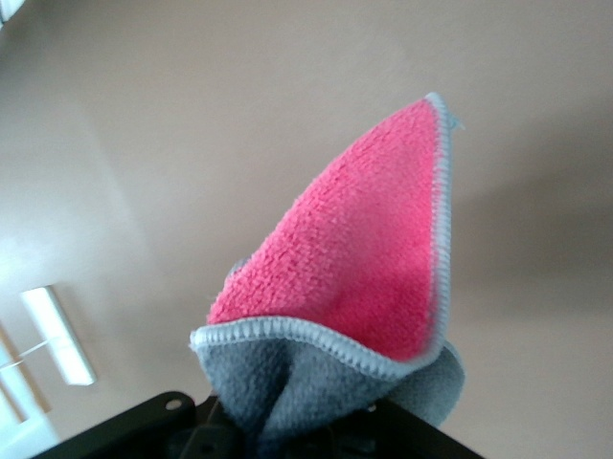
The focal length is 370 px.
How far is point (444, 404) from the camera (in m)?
0.13
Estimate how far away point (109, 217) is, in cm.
60.4
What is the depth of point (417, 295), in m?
0.12
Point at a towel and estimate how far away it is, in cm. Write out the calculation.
Pixel: (327, 324)
Opposite edges: (226, 279), (449, 273)
Apparent size = sqrt((449 - 226)^2 + (279 - 273)^2) = 223 px
Real size ≈ 6.9 cm
Depth = focal length * real size / apparent size = 370 * 6.9 / 223 = 11.4 cm
